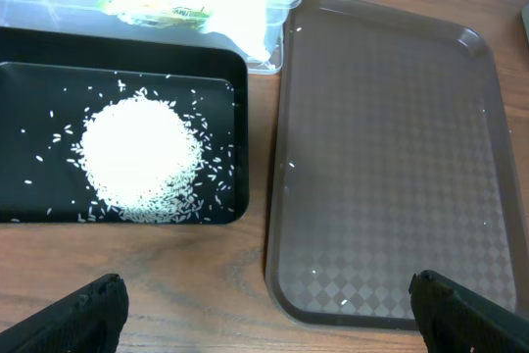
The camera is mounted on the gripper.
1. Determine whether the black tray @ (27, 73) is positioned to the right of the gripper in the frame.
no
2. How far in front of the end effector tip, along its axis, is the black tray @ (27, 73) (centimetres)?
~27 cm
